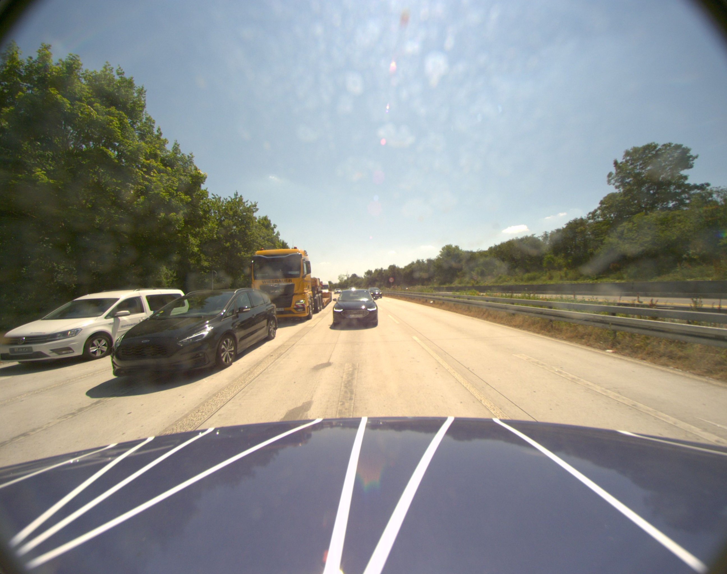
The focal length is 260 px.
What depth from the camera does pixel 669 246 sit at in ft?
65.1

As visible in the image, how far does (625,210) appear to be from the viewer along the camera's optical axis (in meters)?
28.2

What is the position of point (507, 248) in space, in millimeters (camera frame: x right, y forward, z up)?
(21540, 38558, 6262)

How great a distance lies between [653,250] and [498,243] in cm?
2201

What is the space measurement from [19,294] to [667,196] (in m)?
44.8

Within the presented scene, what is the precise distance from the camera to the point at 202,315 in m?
6.84

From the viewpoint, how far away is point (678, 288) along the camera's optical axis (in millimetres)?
17074

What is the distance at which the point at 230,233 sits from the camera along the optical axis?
2219 cm

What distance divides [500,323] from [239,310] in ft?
29.9

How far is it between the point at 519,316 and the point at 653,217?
22.7 m

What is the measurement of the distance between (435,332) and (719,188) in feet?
82.3

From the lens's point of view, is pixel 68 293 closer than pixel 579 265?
Yes

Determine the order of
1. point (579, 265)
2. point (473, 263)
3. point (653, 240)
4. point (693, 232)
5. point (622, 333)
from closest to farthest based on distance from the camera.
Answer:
point (622, 333) < point (693, 232) < point (653, 240) < point (579, 265) < point (473, 263)

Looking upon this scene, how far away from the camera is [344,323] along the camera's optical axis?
952 cm

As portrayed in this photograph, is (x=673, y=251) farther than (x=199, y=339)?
Yes

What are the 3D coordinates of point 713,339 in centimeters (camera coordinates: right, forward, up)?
(562, 412, -80)

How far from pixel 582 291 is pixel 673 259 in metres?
5.91

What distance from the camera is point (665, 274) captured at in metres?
19.0

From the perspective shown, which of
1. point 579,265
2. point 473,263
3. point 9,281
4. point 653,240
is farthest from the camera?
point 473,263

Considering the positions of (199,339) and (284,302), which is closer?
(199,339)

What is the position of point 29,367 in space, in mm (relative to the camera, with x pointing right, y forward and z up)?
(-7424, 5646, -1718)

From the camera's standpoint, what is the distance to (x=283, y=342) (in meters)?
8.20

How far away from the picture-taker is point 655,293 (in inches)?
717
